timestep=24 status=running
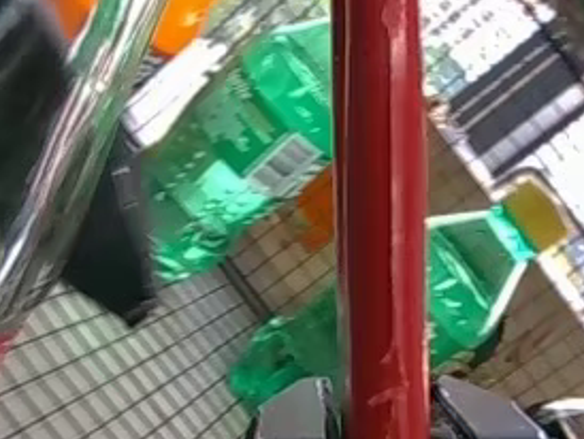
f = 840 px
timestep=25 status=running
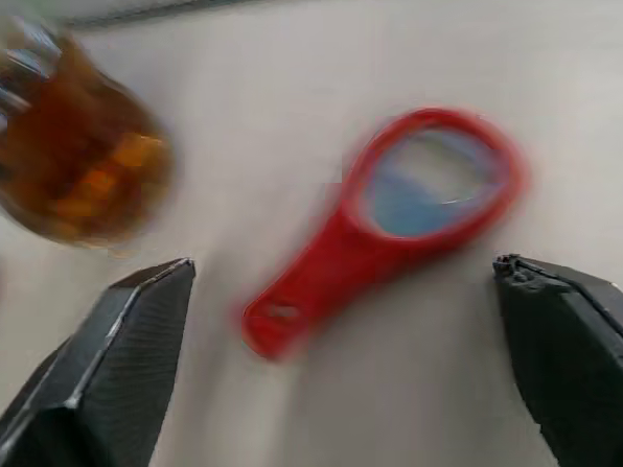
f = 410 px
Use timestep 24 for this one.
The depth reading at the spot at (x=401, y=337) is 6.5 centimetres.
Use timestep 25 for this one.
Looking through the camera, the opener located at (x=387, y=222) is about 11.0 centimetres away.
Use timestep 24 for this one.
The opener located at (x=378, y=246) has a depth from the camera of 6.7 centimetres.
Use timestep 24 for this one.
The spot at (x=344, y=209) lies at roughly 6.9 centimetres from the camera.
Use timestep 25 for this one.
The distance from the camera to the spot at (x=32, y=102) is 10.8 centimetres.
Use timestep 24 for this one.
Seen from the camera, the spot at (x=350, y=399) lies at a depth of 6.6 centimetres.
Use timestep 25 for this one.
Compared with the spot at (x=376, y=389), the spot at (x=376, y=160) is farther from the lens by 2.3 centimetres.
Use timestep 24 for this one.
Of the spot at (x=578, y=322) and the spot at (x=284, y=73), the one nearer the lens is the spot at (x=284, y=73).
